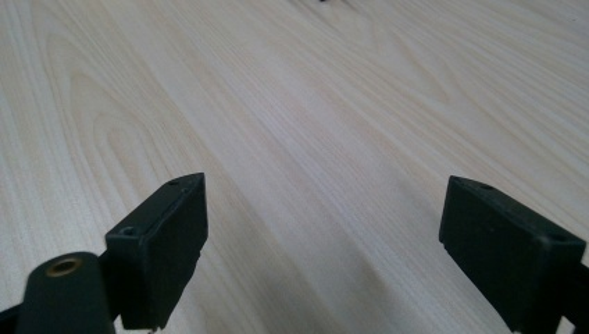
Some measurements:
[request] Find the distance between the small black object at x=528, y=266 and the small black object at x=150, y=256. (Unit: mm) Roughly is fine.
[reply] 102
